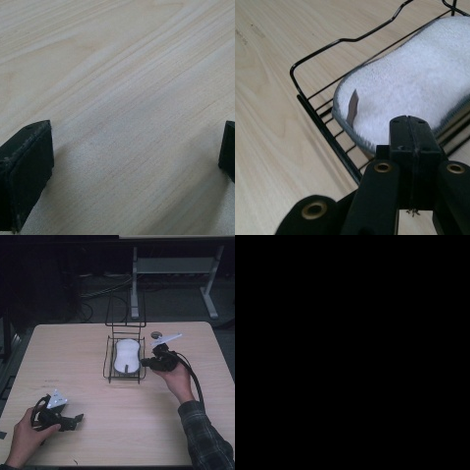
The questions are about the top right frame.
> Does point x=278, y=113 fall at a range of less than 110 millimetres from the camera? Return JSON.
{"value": false}
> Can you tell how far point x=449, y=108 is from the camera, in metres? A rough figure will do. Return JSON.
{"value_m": 0.14}
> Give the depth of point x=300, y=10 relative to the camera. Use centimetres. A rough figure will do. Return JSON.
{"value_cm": 36}
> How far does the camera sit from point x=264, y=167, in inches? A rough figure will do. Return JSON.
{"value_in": 9}
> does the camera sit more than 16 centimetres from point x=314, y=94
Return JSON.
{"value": true}
